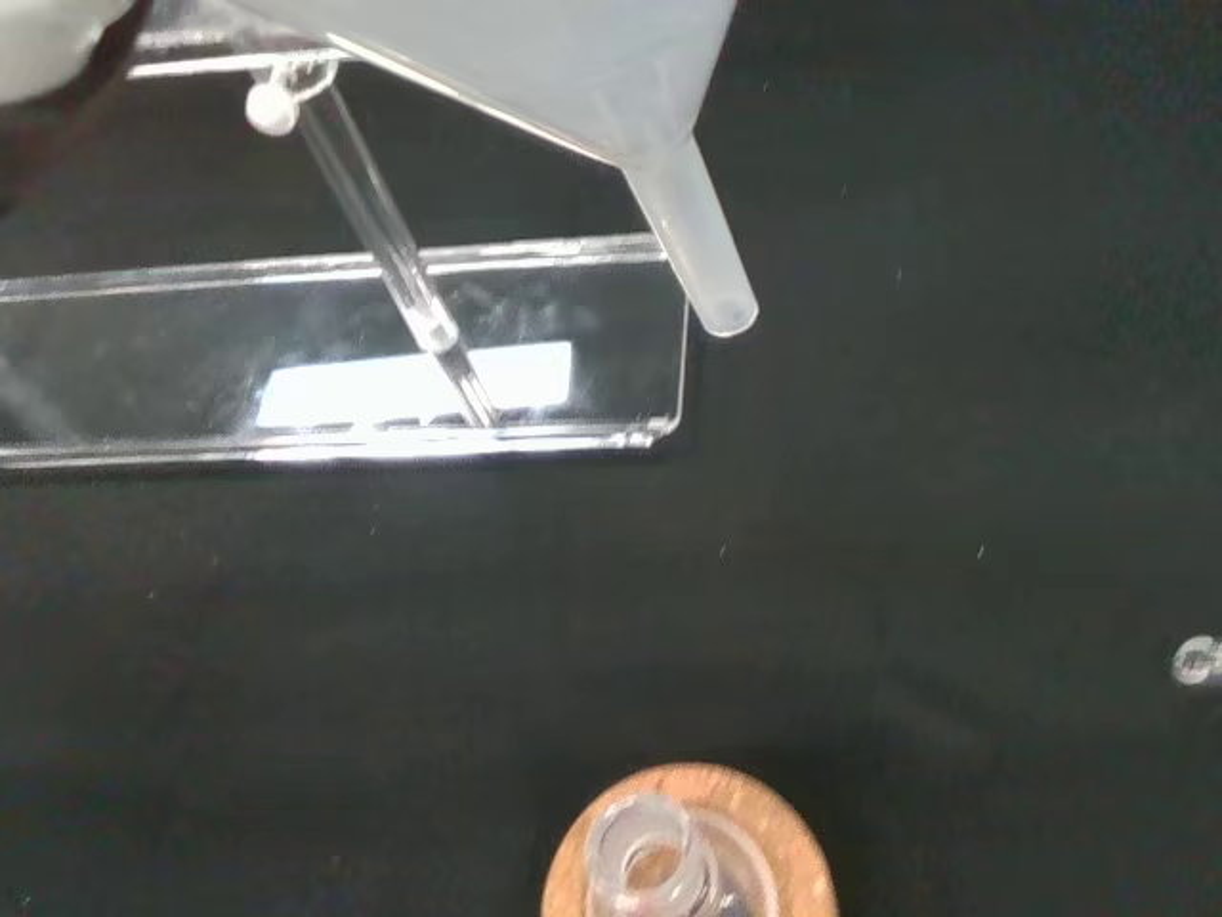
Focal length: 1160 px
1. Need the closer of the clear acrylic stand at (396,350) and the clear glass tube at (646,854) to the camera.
Should be the clear glass tube.
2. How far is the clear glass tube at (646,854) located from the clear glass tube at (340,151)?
Around 8.9 inches, point to point.
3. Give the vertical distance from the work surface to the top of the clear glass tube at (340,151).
It reaches 5.4 inches.
